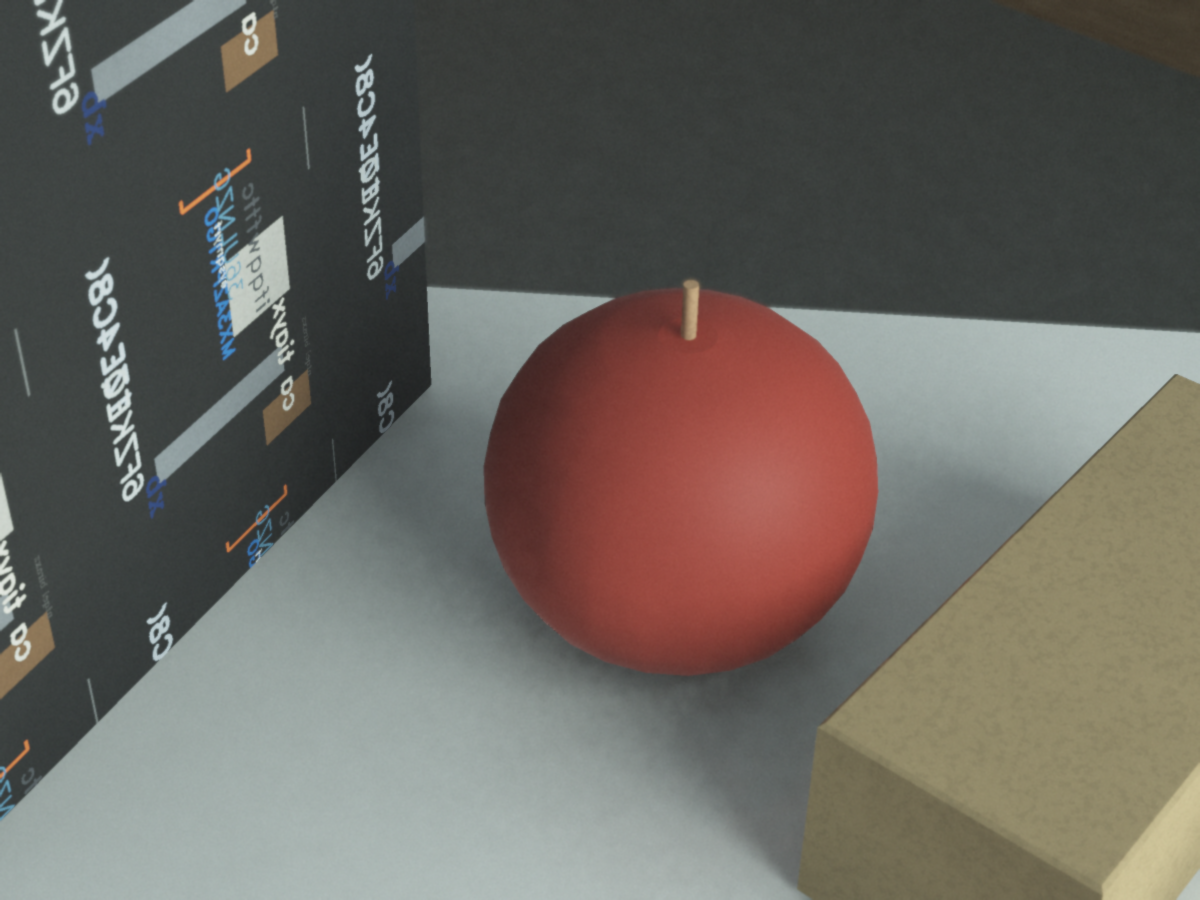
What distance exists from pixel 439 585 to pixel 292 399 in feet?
0.143

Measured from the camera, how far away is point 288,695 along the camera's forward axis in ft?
1.155

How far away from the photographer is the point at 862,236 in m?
3.191

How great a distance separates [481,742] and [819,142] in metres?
3.141

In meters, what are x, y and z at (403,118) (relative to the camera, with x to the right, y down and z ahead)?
(-0.036, -0.061, 0.373)

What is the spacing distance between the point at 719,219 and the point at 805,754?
9.556 ft

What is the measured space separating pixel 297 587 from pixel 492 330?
0.087m

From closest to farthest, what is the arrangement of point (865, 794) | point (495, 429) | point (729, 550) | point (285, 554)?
point (865, 794) < point (729, 550) < point (495, 429) < point (285, 554)

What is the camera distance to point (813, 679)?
0.357 m

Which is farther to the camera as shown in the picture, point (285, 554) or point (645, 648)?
point (285, 554)

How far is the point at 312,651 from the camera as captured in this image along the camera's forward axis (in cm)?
36.0

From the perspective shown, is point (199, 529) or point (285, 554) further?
point (285, 554)

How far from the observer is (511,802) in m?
0.334

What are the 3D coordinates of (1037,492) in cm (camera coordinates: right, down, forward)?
(8.6, 0.8, 39.7)

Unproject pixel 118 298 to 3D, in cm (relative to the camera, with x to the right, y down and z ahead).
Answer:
(-7.5, -2.3, 31.2)

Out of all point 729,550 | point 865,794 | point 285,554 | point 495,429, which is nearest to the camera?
point 865,794

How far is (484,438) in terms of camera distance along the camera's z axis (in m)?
0.407

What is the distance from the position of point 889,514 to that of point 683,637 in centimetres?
8.0

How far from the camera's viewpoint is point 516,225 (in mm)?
3198

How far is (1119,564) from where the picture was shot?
0.323 meters

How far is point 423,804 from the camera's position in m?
0.334

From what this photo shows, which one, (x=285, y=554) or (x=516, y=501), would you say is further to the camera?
(x=285, y=554)

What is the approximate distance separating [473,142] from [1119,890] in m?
3.175
